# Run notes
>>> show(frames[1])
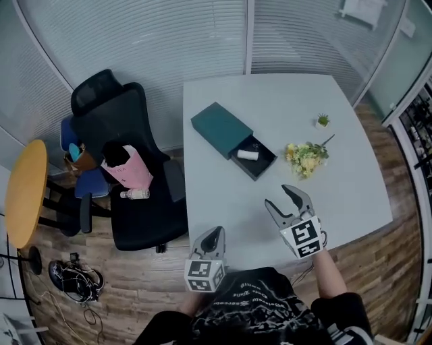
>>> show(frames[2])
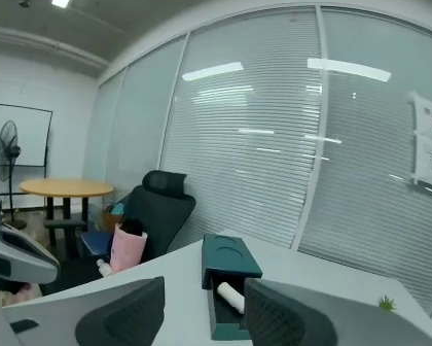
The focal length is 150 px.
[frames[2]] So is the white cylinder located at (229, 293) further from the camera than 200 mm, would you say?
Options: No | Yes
Yes
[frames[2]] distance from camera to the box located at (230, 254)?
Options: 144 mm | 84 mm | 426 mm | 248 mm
426 mm
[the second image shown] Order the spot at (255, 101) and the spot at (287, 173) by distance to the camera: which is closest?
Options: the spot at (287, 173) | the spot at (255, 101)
the spot at (287, 173)
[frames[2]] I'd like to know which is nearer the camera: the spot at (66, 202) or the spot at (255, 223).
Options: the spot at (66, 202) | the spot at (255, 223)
the spot at (255, 223)
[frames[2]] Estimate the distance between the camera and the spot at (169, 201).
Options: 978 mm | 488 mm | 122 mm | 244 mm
978 mm
